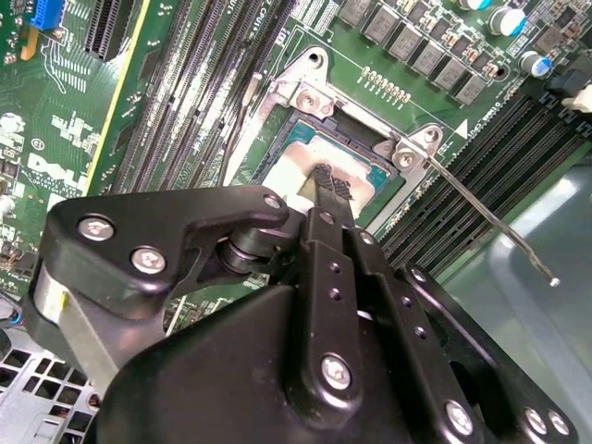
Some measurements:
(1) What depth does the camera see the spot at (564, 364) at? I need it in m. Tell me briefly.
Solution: The spot at (564, 364) is at a depth of 0.130 metres.
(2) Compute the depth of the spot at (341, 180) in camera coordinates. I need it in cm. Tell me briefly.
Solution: The range from the camera to the spot at (341, 180) is 15.4 centimetres.
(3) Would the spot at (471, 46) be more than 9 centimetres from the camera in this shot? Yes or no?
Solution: Yes
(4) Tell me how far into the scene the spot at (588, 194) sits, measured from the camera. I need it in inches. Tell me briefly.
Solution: The spot at (588, 194) sits 6.0 inches from the camera.
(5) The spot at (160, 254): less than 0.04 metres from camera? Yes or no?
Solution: No
